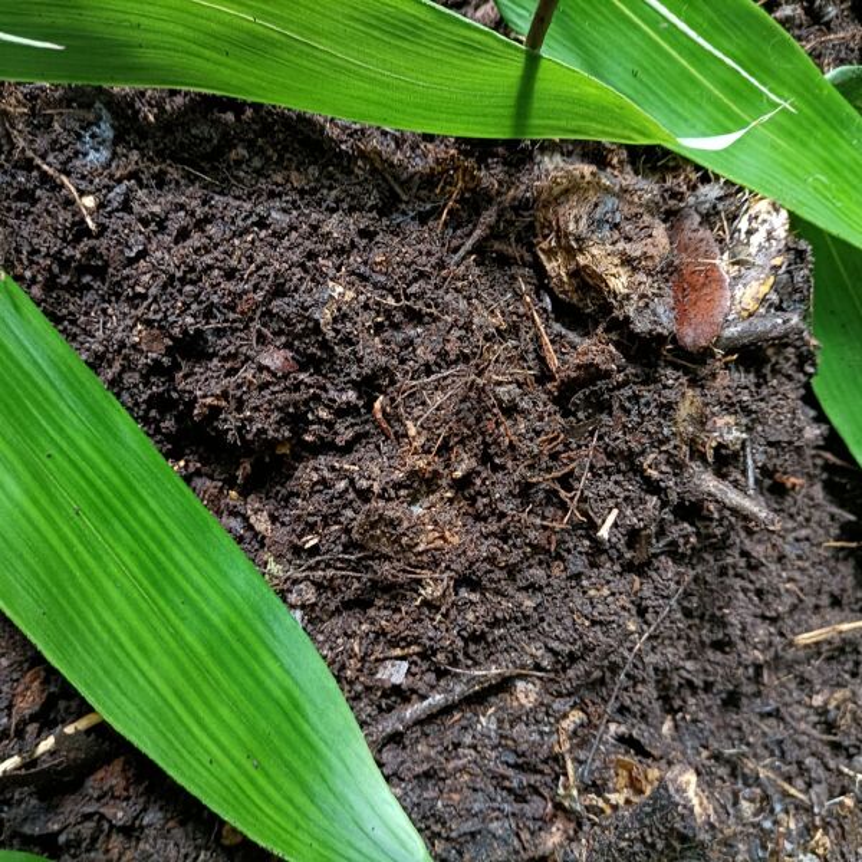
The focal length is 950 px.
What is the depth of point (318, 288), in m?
0.268
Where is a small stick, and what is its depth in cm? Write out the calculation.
Pixel: (624, 675)
Edges: (581, 780), (686, 576)
Apparent span = √((686 - 581)² + (780 - 576)²) = 229 px
Physical span ≈ 6.5 cm
Depth = focal length × physical span / apparent span = 950 × 6.5 / 229 = 27.0 cm
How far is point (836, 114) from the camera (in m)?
0.279
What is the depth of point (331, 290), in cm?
26.8
